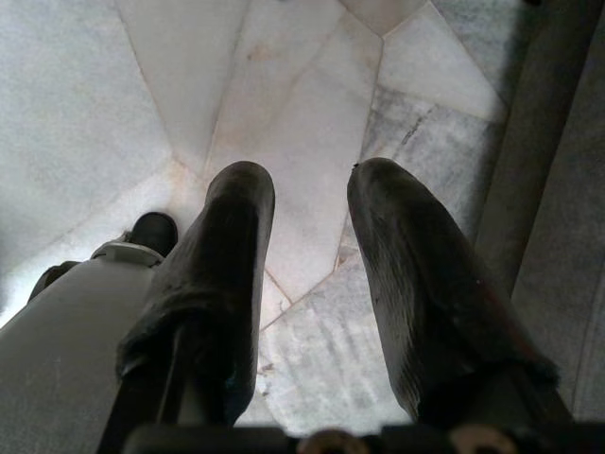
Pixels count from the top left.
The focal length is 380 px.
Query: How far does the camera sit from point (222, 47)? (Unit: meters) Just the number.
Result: 0.599
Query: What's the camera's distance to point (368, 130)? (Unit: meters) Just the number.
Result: 0.657
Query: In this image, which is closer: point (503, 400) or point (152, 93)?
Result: point (503, 400)
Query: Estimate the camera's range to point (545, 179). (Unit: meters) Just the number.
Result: 0.502
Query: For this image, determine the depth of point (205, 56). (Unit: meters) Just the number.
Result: 0.596
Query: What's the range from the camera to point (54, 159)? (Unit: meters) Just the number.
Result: 0.570
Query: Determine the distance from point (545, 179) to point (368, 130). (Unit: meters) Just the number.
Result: 0.279
